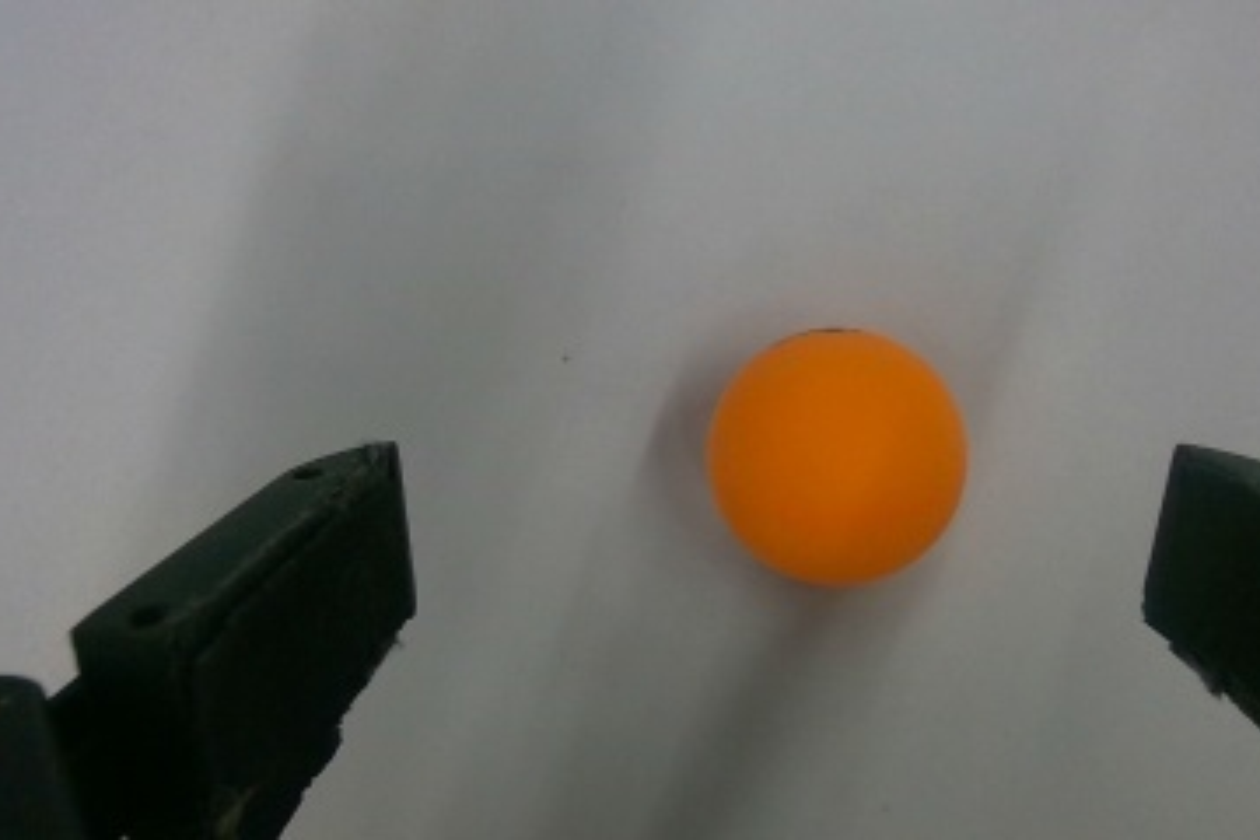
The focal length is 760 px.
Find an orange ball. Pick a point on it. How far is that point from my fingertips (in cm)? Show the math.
Where the fingertips would meet: pixel (775, 471), depth ~ 11.4 cm
Orange ball: pixel (834, 456), depth ~ 11.3 cm
Ahead = object depth - fingertip depth = 11.3 - 11.4 = -0.1 cm
Right of the fingertips ~ 0.9 cm
Down from the fingertips ~ -0.2 cm
Straight-line distance = sqrt(ahead**2 + right**2 + down**2) = sqrt((-0.1)**2 + 0.9**2 + (-0.2)**2) = 0.9 cm
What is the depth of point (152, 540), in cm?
16.2
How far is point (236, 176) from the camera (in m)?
0.156
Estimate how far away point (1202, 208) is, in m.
0.140
